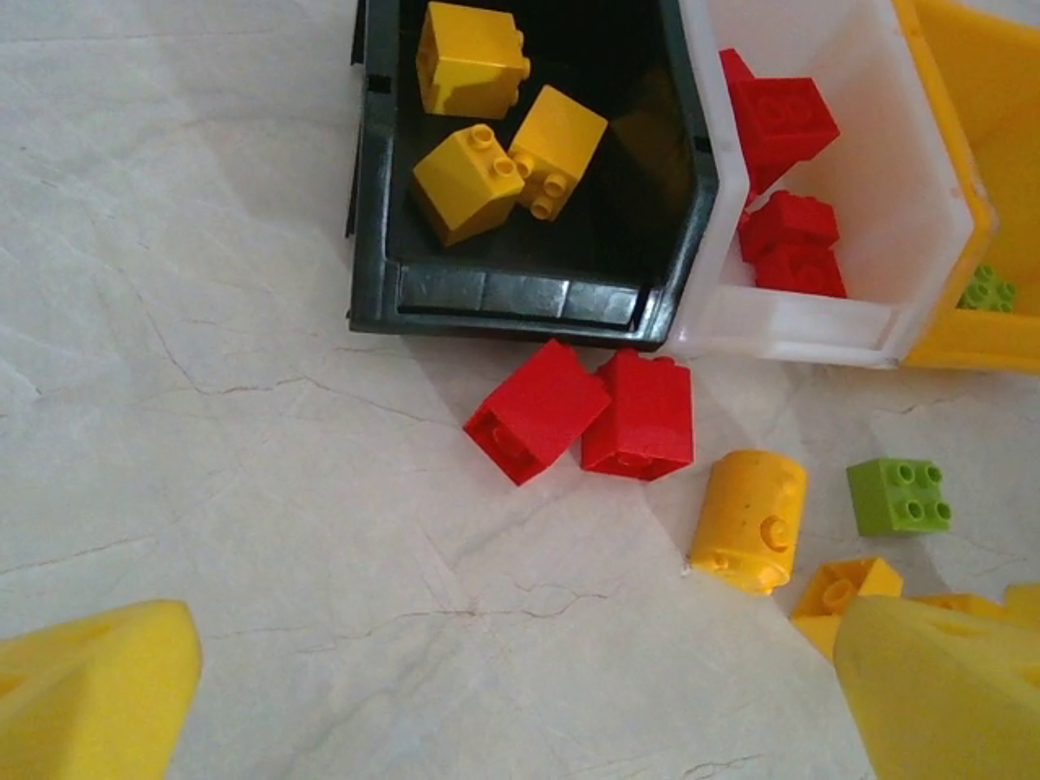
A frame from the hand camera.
If something struck the milky white plastic bin at (886, 177) on its left as seen in the photo, would the milky white plastic bin at (886, 177) move toward the edge or the middle of the frame? The edge.
Sweeping a vertical line from the image's left edge toward its right, would it reach the red lego at (792, 218) before the small red plastic brick at (543, 407)? No.
Would pushing the red lego at (792, 218) to the right, as seen from the camera, move it toward the small red plastic brick at (543, 407)? No.
